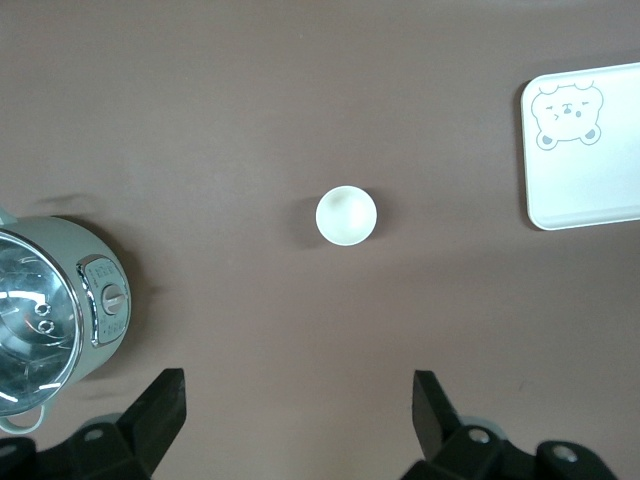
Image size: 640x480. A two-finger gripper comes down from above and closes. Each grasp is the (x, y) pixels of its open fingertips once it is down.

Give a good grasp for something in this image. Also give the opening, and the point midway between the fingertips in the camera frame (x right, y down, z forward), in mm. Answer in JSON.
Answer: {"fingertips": [[317, 230], [367, 191]], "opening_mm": 89, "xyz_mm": [27, -47, 544]}

